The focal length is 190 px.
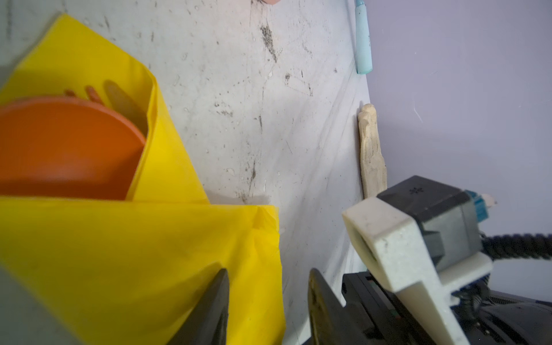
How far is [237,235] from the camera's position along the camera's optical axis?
0.110m

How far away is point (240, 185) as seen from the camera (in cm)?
12.9

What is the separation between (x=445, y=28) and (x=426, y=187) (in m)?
0.481

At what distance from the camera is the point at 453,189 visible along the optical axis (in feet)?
0.266

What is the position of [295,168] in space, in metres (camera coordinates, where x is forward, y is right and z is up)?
(0.183, 0.023, 0.001)

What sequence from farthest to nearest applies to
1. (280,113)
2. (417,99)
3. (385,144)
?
(385,144) > (417,99) > (280,113)

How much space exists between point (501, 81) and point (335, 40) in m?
0.347

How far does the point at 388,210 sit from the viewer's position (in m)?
0.089

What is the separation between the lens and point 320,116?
0.766 feet

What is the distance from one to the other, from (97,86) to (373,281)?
0.192m

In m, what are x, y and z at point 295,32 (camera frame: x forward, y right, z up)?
(0.201, 0.026, 0.133)

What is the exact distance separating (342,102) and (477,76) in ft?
1.045

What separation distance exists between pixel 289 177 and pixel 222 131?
0.245ft

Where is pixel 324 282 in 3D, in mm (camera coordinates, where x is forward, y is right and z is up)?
(82, 23, -45)

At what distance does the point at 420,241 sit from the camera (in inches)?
3.07

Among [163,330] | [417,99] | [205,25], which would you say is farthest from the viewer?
[417,99]

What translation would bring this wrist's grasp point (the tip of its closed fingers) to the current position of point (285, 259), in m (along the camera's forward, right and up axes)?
(0.067, 0.013, -0.019)

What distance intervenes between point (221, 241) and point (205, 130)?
5.8 centimetres

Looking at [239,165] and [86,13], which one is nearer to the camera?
[86,13]

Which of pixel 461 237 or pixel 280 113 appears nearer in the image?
pixel 461 237

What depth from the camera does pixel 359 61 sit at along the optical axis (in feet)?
1.183

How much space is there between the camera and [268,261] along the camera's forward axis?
0.125m

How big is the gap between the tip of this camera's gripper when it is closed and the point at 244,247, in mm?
26

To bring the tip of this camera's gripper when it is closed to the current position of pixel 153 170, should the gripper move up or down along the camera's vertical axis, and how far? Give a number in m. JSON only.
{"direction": "up", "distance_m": 0.051}

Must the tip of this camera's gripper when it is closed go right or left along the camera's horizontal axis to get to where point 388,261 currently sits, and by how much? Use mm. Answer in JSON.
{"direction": "right", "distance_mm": 49}

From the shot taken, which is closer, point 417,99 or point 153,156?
point 153,156

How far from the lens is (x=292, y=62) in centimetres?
19.3
